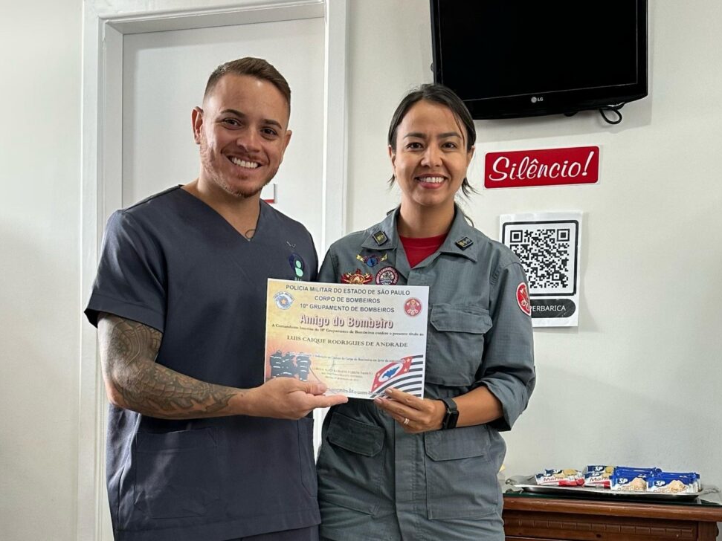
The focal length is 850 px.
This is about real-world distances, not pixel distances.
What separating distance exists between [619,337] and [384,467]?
1301mm

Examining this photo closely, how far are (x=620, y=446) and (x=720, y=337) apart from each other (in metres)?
0.44

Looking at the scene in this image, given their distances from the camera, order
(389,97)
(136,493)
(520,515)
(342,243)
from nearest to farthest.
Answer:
(136,493), (342,243), (520,515), (389,97)

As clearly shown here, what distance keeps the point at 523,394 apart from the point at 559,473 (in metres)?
0.98

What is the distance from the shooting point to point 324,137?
2.93 m

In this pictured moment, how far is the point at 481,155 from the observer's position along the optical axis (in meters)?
2.77

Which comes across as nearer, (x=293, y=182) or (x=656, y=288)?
(x=656, y=288)

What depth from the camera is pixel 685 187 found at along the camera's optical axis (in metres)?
2.57

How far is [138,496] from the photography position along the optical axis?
1.47m

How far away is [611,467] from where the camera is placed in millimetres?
2471

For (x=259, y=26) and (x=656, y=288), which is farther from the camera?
(x=259, y=26)

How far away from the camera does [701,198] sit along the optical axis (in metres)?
2.55

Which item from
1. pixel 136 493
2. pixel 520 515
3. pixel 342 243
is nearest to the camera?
pixel 136 493

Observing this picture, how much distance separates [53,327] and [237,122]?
2005mm

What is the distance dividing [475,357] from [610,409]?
1.18 metres

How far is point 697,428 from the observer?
2525 mm

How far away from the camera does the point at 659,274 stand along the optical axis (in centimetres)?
258

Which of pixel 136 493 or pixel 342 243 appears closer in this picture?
pixel 136 493

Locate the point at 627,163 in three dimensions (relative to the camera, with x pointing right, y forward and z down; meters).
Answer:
(0.82, 2.62, -0.33)

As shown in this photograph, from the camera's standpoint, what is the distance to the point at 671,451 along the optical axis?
2.54 m

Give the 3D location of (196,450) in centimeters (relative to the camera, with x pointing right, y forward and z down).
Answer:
(-29, 147, 31)

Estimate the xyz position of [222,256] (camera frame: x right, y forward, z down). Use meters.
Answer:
(-0.25, 1.55, -0.03)

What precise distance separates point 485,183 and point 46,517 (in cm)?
212
